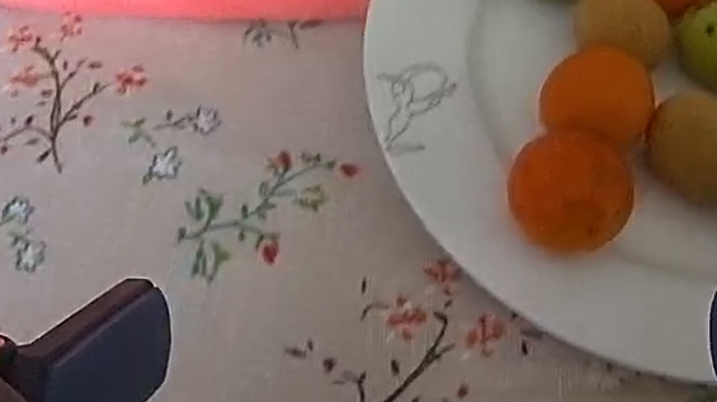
### Hey, can you tell me if the orange at (571, 190) is wider than 0.7 inches? Return a boolean.
True

### Going by the image alone, is the orange at (571, 190) on the right or the left of the white plate at (458, 52)?
right

### Tell me if the orange at (571, 190) is up or down from the white plate at (458, 52) in this photo.
down

